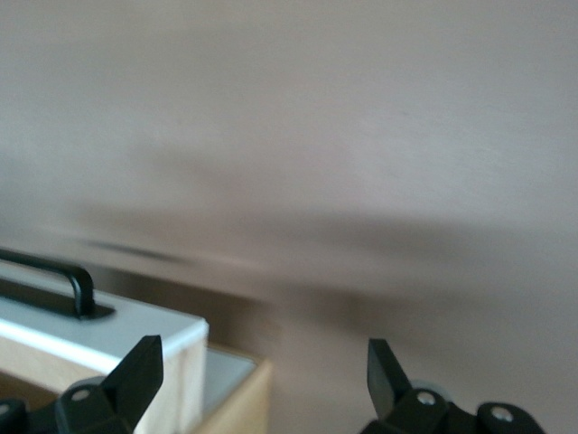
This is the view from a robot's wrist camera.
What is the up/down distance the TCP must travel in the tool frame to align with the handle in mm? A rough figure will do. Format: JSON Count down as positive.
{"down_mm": -5}

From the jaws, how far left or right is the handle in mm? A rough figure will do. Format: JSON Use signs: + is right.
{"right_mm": -145}

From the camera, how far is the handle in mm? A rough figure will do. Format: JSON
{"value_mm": 256}

